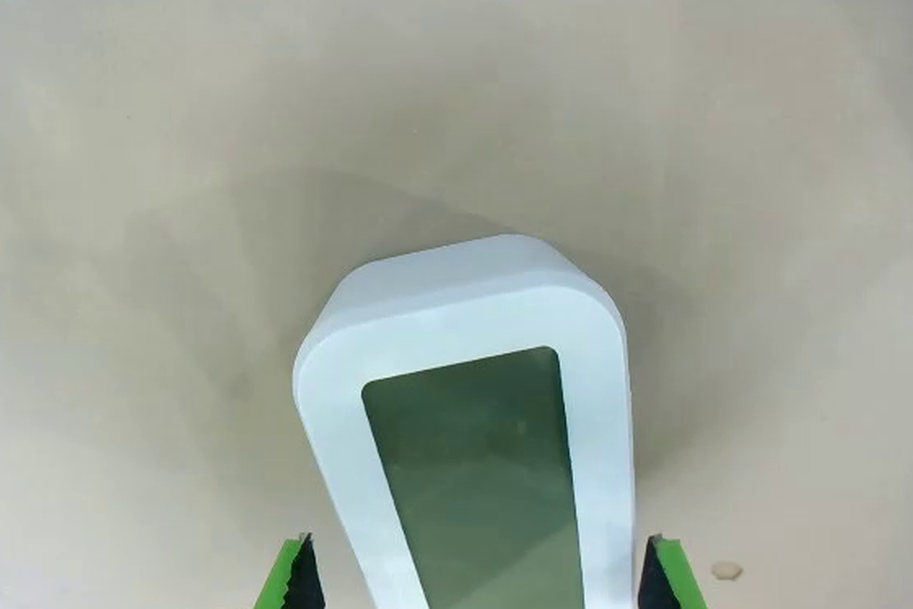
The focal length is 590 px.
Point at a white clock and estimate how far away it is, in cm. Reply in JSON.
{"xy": [463, 394], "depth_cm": 11.9}
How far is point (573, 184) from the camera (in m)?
0.145
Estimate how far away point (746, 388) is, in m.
0.173
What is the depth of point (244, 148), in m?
0.138
